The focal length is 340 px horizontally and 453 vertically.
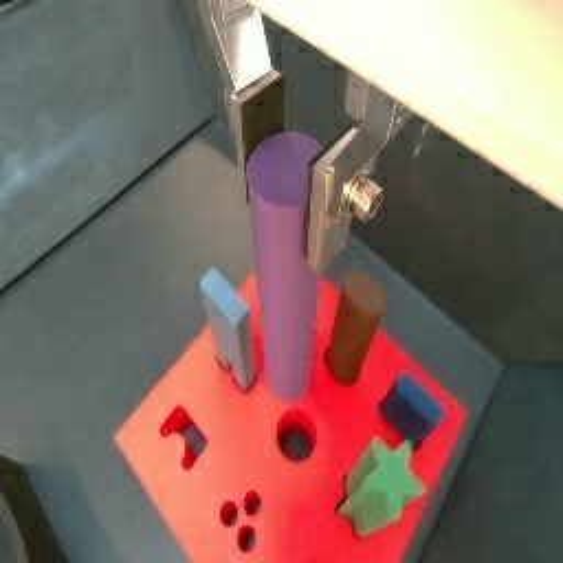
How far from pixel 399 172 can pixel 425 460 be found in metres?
0.21

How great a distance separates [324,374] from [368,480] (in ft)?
0.44

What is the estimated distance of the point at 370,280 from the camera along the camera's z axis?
25.6 cm

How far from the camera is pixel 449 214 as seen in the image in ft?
1.12

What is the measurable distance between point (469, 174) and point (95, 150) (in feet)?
1.52

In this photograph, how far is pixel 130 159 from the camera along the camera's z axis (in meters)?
0.50

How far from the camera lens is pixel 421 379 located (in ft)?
1.08

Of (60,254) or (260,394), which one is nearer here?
(260,394)

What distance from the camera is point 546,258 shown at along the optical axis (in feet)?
0.97

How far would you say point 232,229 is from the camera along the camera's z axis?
46.9 cm

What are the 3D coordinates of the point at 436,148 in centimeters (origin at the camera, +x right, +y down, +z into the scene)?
(15.0, -9.3, 31.7)

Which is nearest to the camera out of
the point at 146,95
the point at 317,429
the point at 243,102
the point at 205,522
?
the point at 243,102

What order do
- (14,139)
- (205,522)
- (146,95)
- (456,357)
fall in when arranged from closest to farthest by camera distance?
(205,522) → (456,357) → (14,139) → (146,95)

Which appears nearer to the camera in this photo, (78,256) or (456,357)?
(456,357)

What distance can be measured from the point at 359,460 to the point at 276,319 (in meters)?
0.11

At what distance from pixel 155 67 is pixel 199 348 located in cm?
35.6

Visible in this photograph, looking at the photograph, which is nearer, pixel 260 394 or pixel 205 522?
pixel 205 522

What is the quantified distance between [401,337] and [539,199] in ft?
0.57

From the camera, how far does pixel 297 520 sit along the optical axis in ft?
0.92

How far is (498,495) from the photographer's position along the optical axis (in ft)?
0.98

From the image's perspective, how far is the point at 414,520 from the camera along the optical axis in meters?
0.28

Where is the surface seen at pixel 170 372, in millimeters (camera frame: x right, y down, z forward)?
(-102, 67, 334)

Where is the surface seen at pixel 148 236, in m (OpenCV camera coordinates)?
(-0.172, -0.046, 0.465)
